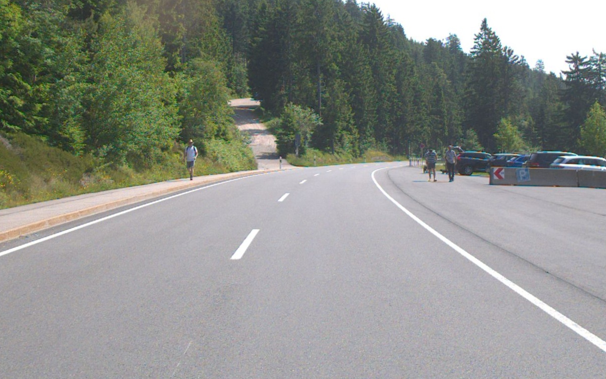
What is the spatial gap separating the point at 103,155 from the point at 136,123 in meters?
2.52

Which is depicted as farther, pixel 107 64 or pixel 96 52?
pixel 96 52

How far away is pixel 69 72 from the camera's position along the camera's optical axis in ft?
102

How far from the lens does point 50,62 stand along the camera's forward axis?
1224 inches

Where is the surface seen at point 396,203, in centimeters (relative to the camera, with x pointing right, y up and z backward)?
(265, -38, -2293)

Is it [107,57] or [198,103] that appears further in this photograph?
[198,103]

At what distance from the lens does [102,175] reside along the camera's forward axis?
30.8 meters

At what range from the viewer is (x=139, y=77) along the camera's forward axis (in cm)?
3525

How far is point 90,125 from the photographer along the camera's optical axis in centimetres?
3322

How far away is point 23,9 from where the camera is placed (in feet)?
110

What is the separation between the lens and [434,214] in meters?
19.1

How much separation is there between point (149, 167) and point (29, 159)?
12.0 m

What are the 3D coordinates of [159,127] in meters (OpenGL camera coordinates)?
(-6.74, 2.78, -37.55)

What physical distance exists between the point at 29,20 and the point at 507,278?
29173mm

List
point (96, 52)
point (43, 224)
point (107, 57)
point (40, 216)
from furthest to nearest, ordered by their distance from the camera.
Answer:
point (96, 52), point (107, 57), point (40, 216), point (43, 224)

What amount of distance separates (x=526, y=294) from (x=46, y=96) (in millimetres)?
25049

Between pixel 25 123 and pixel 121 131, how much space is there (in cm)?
476

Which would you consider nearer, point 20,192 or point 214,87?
point 20,192

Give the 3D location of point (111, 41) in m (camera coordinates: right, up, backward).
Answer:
(-7.84, 5.80, -32.60)

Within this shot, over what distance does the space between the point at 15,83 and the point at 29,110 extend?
1.07 metres

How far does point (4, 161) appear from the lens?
24266mm

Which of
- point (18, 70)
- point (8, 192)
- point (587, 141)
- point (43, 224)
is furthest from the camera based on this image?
point (587, 141)

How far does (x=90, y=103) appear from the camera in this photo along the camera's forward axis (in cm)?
3323
